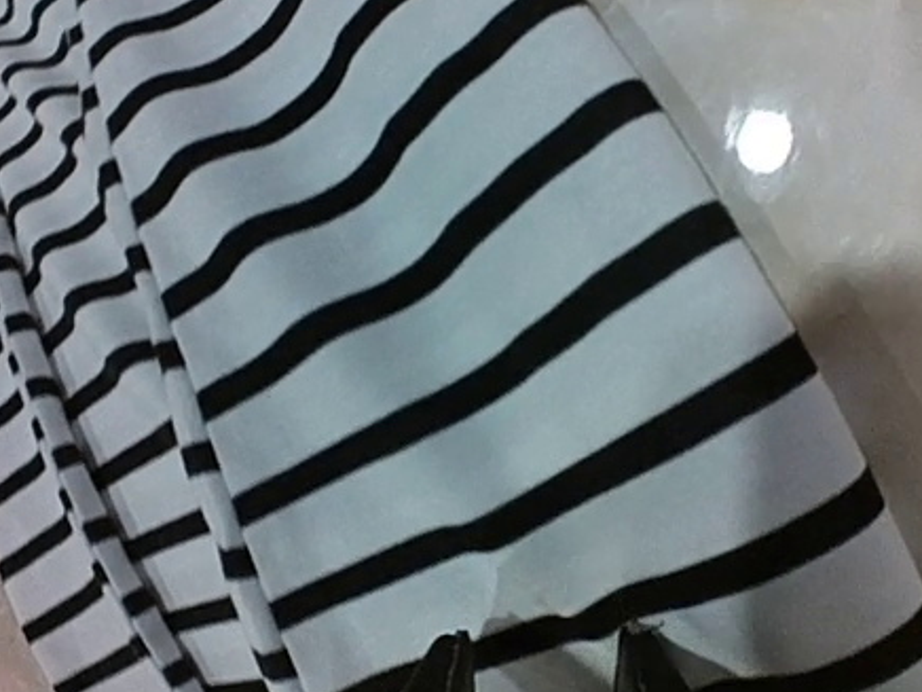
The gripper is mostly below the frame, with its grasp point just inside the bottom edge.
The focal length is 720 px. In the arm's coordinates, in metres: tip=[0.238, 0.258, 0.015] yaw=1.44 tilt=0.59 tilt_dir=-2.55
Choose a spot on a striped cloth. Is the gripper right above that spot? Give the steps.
Striped cloth: at (451, 276)
Where the gripper would land: (561, 647)
Error right in the image ≈ -0.016 m
Error up in the image ≈ 0.055 m
Image right, in the arm's axes = (cos(yaw), sin(yaw)) = (cos(1.44), sin(1.44)) = (0.130, 0.991)
Image up, in the arm's axes = (-sin(yaw), cos(yaw)) = (-0.991, 0.130)
Move = error right · image right + error up · image up = -0.016 · (0.130, 0.991) + 0.055 · (-0.991, 0.130) = (-0.057, -0.009) m
Target = tip + move = (0.238, 0.258) + (-0.057, -0.009) = (0.181, 0.249) m
Length of the move = √((-0.057)² + (-0.009)²) = 0.058 m
Lined up (within 0.02 m)? 0.058 ≥ 0.02, so no
